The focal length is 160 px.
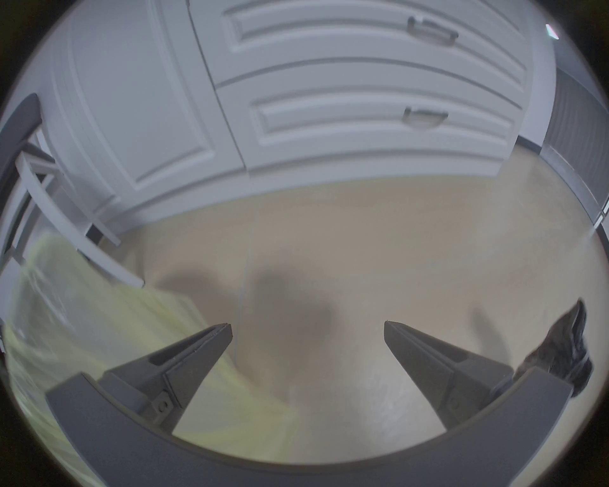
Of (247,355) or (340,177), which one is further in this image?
(340,177)

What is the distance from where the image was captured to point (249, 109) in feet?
0.781

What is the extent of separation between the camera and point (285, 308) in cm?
23.1

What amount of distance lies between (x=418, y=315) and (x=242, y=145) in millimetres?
430

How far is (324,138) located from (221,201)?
315mm

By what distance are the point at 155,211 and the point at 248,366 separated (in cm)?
54.1

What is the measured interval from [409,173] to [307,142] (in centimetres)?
28.0

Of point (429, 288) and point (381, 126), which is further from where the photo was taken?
point (381, 126)

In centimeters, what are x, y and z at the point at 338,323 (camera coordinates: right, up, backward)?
(4.5, -10.7, -20.7)

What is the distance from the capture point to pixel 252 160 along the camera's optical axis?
12.77 inches

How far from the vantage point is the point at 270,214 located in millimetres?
359

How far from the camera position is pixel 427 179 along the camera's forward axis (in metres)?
0.357

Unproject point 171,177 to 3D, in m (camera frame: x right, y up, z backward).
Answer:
(-0.338, 0.169, -0.326)

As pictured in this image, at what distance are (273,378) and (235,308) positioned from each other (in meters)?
0.120

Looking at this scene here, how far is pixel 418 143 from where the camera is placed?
0.290m

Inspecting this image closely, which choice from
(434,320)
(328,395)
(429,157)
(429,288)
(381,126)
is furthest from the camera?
(429,157)

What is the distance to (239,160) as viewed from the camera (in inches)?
12.70

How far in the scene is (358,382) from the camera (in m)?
0.157

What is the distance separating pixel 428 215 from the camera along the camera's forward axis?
0.289 m

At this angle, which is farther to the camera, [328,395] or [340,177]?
[340,177]

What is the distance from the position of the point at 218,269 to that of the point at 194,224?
0.639 feet

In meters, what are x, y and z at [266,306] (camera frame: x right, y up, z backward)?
(-0.057, -0.094, -0.238)

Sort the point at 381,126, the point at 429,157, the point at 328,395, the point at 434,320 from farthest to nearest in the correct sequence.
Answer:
the point at 429,157 > the point at 381,126 > the point at 434,320 > the point at 328,395
